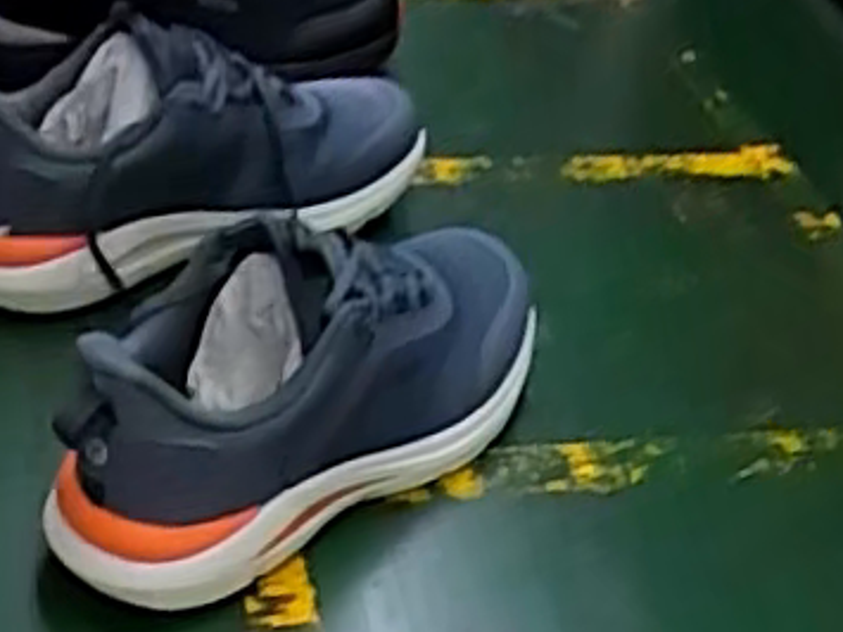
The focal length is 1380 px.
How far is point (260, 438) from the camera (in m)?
0.635
